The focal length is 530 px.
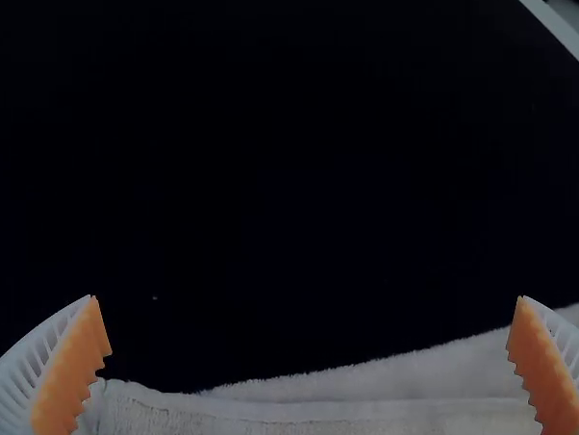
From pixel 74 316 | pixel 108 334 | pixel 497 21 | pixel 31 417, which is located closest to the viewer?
pixel 31 417

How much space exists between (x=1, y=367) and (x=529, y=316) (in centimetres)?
11.8

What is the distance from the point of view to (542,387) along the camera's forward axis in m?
0.100

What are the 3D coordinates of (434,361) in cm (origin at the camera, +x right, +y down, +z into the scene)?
(8.0, 8.0, 27.8)

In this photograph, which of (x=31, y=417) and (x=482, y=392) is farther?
(x=482, y=392)

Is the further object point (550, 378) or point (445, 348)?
point (445, 348)

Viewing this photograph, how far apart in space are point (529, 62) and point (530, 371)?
2.053 ft

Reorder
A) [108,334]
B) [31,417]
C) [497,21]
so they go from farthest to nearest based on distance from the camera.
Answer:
[497,21], [108,334], [31,417]

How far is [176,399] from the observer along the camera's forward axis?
21.3cm

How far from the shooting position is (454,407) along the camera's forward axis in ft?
0.837

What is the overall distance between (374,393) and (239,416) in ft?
0.242

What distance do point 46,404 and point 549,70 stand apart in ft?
2.342

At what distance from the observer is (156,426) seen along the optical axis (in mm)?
200

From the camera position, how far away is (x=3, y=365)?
88 millimetres

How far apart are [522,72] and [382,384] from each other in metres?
0.488

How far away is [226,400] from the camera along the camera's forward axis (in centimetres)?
22.4

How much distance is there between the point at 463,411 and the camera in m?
0.254

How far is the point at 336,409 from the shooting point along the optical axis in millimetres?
239

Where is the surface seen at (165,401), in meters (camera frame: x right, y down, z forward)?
(-0.054, 0.079, 0.210)

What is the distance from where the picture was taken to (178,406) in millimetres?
211

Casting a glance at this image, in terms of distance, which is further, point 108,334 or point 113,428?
point 108,334

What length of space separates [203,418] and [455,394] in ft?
0.455

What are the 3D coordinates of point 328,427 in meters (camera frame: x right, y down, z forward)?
(0.017, 0.098, 0.229)
